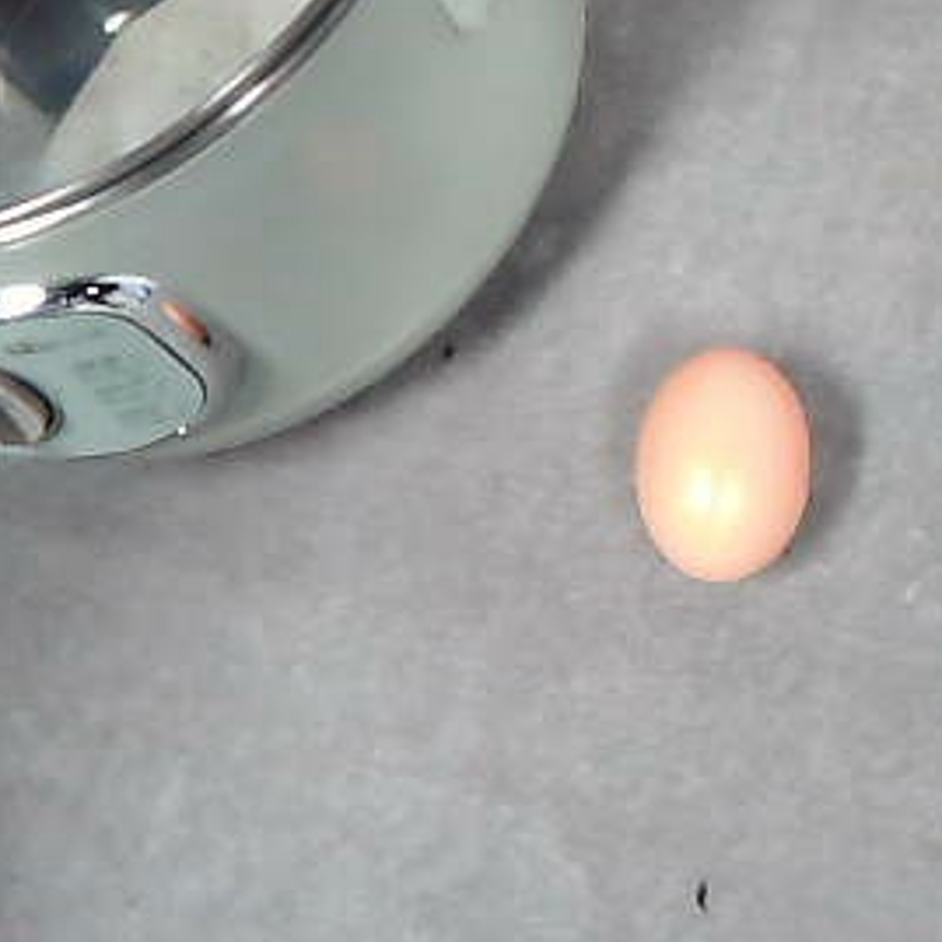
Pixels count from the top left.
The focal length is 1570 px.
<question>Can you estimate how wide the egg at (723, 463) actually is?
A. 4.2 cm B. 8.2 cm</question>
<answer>A. 4.2 cm</answer>
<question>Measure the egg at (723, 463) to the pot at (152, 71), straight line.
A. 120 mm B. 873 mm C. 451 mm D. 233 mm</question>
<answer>D. 233 mm</answer>
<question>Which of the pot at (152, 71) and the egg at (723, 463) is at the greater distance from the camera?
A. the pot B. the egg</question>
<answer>A. the pot</answer>
